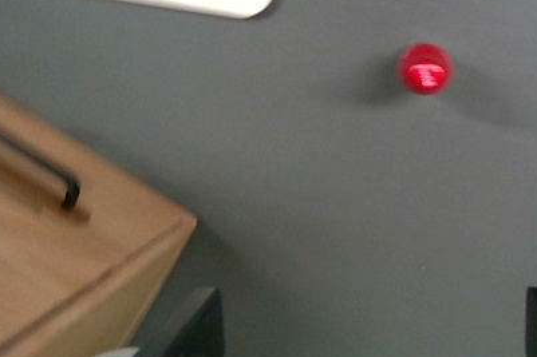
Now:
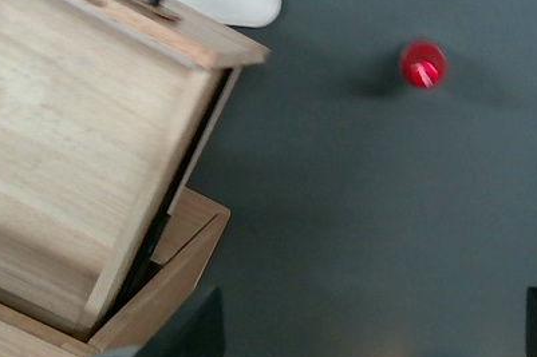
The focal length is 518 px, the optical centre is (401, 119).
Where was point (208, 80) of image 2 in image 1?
moved
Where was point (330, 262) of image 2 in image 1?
[303, 288]
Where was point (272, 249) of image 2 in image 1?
[240, 267]
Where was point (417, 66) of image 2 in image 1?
[418, 70]
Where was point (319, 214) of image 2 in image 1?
[296, 232]
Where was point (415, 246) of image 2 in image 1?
[401, 277]
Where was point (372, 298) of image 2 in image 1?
[348, 332]
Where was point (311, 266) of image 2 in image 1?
[282, 291]
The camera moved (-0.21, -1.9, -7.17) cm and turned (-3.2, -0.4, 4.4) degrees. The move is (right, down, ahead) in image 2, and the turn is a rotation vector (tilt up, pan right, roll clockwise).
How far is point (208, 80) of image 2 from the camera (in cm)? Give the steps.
Match in image 1: it moved, so can't triangulate
Depth by eye ≈ 34.7 cm
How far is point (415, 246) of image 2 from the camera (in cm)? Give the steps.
Match in image 1: (401, 277)
Lens distortion: small
Corrected for the turn = (401, 277) rotated by (3.2, 0.4, -4.4) degrees = (415, 245)
Parallax in y = 245 - 246 = -1 px, too small to triangulate
Depth by eye ≈ 74.3 cm
